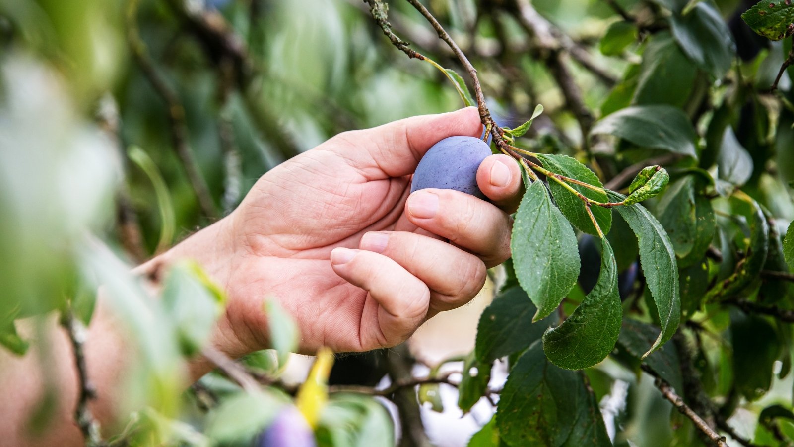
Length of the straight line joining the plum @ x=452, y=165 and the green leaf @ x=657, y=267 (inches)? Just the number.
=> 4.0
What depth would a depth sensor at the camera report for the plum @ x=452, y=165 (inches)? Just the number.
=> 15.3
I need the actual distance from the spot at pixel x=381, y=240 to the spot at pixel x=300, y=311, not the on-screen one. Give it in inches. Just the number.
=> 3.0
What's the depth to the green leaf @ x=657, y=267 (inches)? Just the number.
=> 13.5
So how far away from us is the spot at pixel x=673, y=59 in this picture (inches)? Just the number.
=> 19.8
